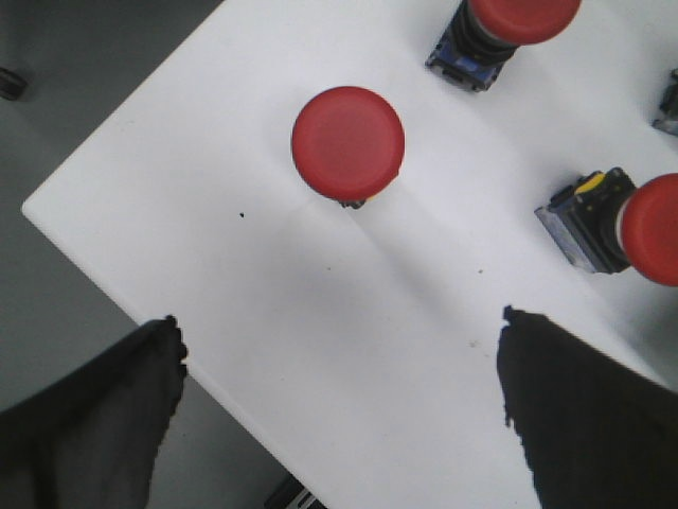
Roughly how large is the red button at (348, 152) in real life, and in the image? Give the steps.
Physical size ≈ 3.7 cm
Edges: (348, 87), (348, 200)
Size in the image = 200 - 87 = 113 px
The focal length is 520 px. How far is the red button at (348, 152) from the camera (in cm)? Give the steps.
Depth = focal length × physical size / size in the image = 520 × 3.7 / 113 = 17.0 cm
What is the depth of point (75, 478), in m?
0.071
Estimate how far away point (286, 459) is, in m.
0.250
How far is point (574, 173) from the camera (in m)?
0.248
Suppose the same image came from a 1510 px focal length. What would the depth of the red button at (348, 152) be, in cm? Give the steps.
Depth = focal length × physical size / size in the image = 1510 × 3.7 / 113 = 49.4 cm
